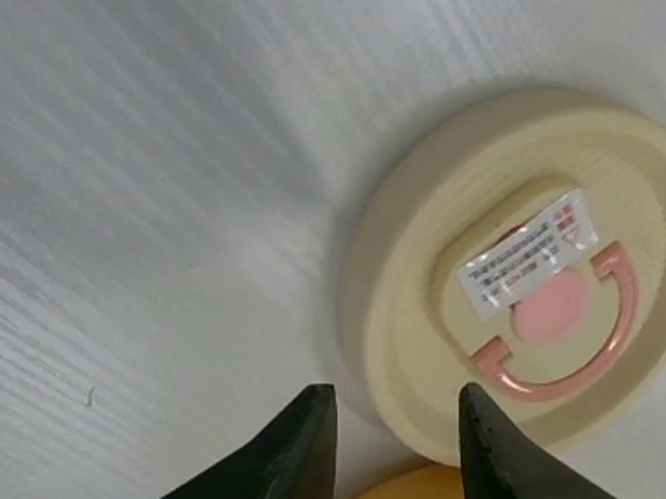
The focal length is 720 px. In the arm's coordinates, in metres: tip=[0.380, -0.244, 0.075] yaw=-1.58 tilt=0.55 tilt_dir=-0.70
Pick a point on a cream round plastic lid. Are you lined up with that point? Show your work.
Cream round plastic lid: at (531, 254)
Going straight down, the gripper lands at: (320, 296)
Gap right in the image ≈ 0.054 m
Gap up in the image ≈ 0.011 m
Image right, in the arm's axes = (cos(yaw), sin(yaw)) = (cos(-1.58), sin(-1.58)) = (-0.009, -1.000)
Image up, in the arm's axes = (-sin(yaw), cos(yaw)) = (1.000, -0.009)
Move = gap right × image right + gap up × image up = 0.054 × (-0.009, -1.000) + 0.011 × (1.000, -0.009) = (0.011, -0.054) m
Goal = tip + move = (0.380, -0.244) + (0.011, -0.054) = (0.391, -0.298) m
Distance to move = √(0.011² + (-0.054)²) = 0.055 m
Lined up (within 0.02 m)? 0.055 ≥ 0.02, so no
